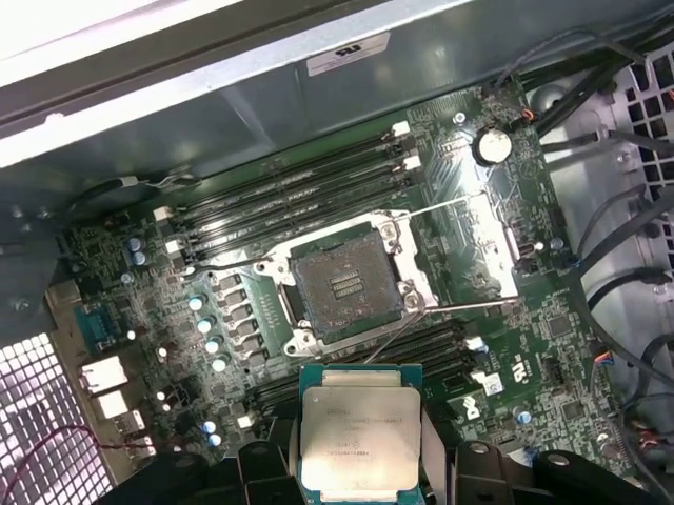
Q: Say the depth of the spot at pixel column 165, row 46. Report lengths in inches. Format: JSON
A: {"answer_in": 4.2}
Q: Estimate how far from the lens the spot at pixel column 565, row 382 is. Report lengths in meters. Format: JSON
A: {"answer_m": 0.274}
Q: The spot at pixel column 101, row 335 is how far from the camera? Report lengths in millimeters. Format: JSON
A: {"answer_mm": 258}
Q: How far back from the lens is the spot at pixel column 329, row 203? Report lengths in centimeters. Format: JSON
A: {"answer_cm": 26.0}
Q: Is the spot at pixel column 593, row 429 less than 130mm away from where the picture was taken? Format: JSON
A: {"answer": false}
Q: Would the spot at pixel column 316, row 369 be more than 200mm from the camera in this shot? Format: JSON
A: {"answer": false}
